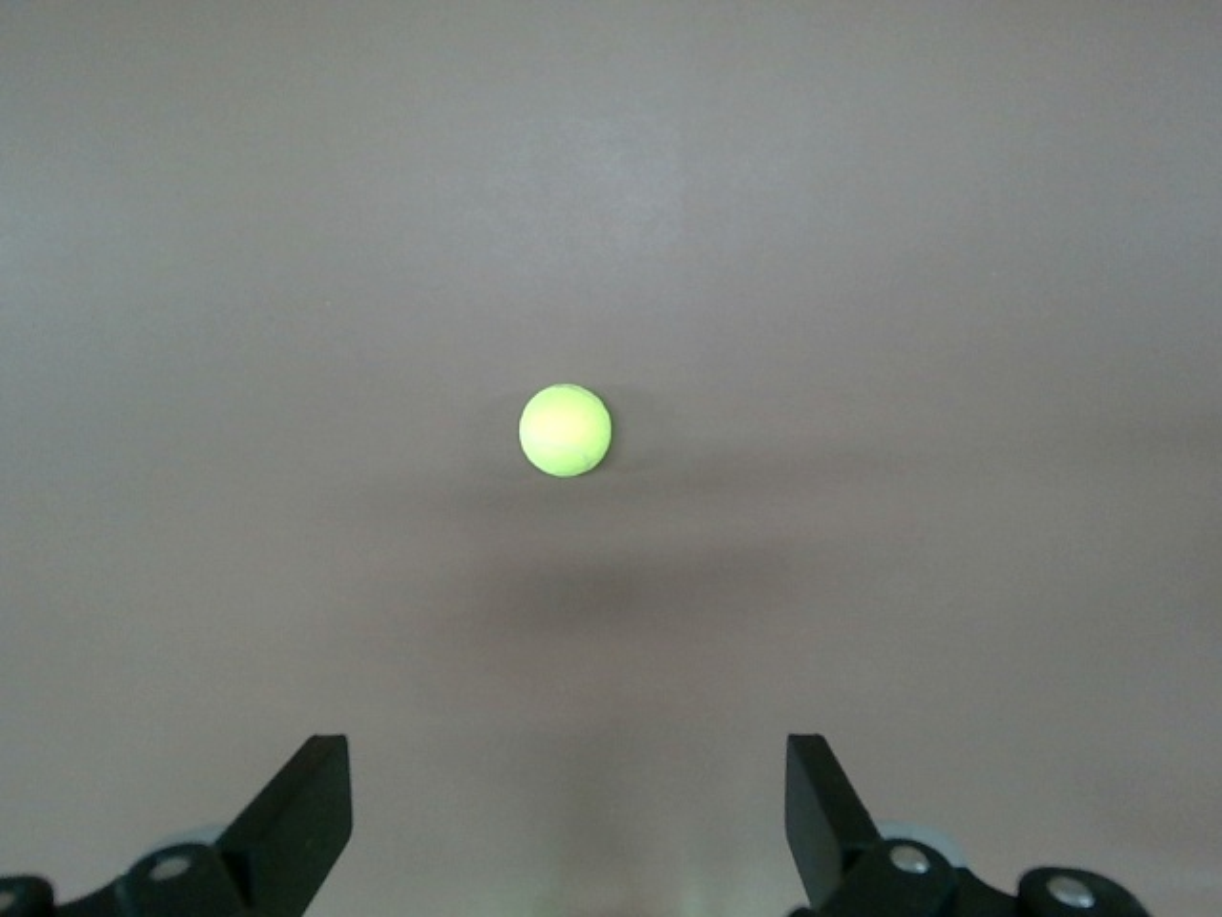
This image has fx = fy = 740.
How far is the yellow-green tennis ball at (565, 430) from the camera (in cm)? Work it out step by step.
Actual span ≈ 6.5 cm
Endpoints: (565, 384), (565, 476)
Span in pixels = 476 − 384 = 92 px
Distance = focal length × actual span ÷ span in pixels = 740 × 6.5 ÷ 92 = 52.3 cm
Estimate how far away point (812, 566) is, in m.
0.584
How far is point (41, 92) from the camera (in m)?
0.526
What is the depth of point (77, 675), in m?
0.623
